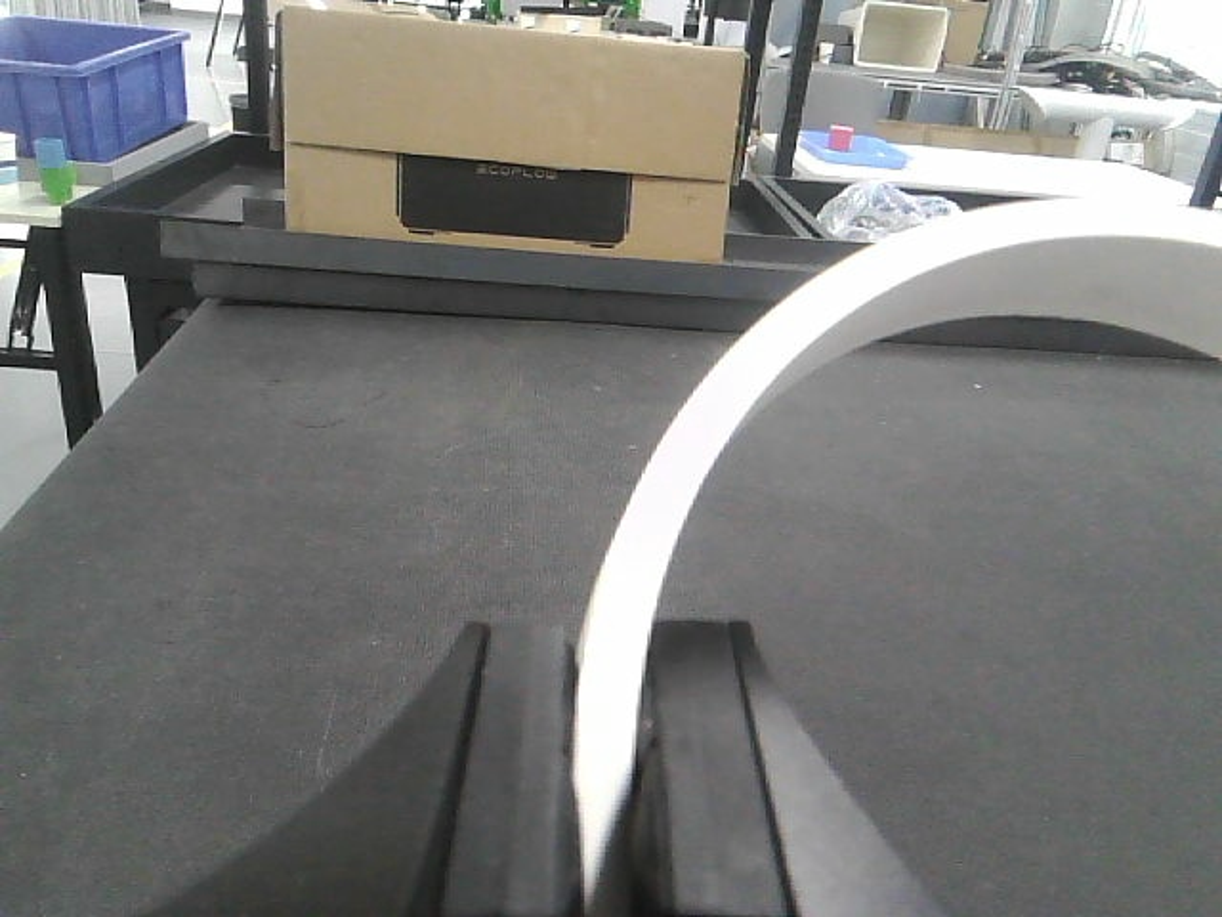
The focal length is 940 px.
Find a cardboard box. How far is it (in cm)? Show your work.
Location: (506, 127)
Edges: (283, 116), (734, 155)
Span in pixels = √((734 − 283)² + (155 − 116)²) = 453 px
Real span ≈ 46.0 cm
Distance = focal length × real span ÷ span in pixels = 940 × 46.0 ÷ 453 = 95.5 cm
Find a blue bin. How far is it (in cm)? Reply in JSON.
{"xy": [86, 88], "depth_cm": 144.7}
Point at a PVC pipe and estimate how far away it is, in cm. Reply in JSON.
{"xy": [726, 413], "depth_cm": 11.2}
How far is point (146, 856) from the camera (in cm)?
41.2
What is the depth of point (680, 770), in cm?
7.8
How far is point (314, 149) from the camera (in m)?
0.956
